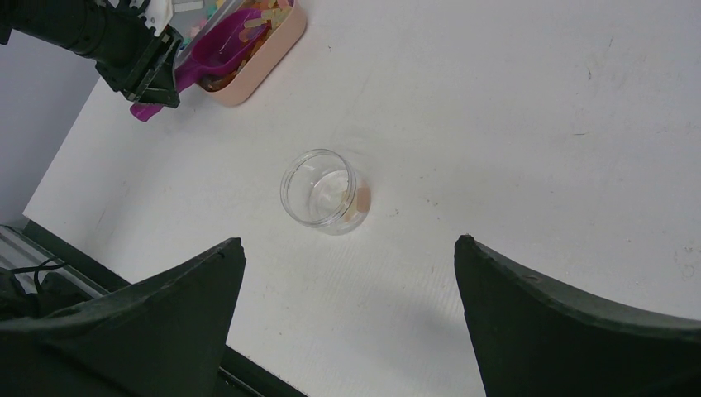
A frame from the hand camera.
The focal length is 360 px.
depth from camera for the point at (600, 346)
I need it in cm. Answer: Approximately 6.2 centimetres.
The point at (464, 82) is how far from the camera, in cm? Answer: Roughly 41.3 centimetres.
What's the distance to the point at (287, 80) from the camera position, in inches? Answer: 20.3 inches.
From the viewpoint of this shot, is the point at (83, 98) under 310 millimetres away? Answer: No.
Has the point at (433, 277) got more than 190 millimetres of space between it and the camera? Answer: Yes.
